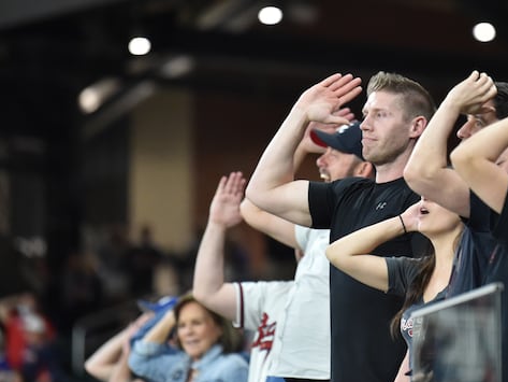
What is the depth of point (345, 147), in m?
10.43
